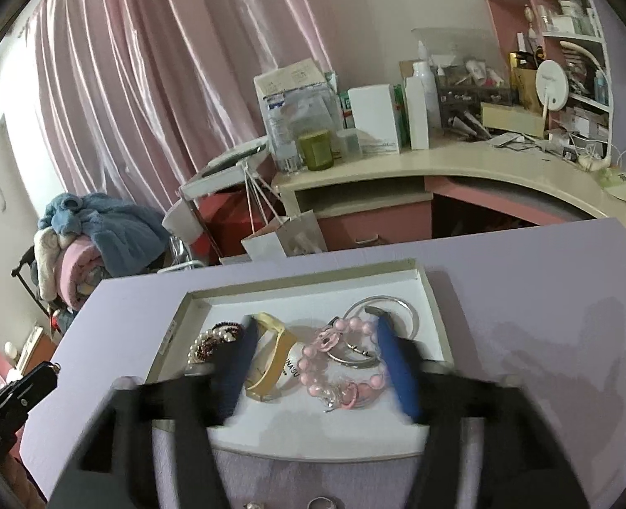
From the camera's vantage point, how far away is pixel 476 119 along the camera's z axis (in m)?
0.608

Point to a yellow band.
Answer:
(277, 354)

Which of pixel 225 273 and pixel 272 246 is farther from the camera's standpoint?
pixel 272 246

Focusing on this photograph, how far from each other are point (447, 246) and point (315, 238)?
0.414 metres

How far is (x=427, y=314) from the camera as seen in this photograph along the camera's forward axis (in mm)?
226

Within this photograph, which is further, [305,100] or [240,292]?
[305,100]

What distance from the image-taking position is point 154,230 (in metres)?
1.047

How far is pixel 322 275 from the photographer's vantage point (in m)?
0.284

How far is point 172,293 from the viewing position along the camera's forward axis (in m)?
0.380

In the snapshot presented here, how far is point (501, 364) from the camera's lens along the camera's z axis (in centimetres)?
16.2

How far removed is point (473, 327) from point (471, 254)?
0.345 ft

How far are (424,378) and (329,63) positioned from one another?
35.31 inches

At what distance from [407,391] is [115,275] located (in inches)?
43.47

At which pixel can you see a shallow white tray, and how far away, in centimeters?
(432, 300), 21.4 centimeters

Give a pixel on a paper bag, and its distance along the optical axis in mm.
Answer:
(285, 233), 617 mm

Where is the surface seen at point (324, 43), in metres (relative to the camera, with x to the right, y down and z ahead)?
(0.033, -0.688, 0.624)

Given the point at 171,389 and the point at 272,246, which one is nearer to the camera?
the point at 171,389

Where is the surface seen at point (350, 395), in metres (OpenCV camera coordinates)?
(0.029, 0.112, 0.181)

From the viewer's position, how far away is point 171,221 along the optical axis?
597 mm

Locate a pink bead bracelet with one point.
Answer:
[339,358]

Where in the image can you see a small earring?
(252,508)

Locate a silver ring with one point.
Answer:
(320, 506)

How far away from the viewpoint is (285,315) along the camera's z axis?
0.281m
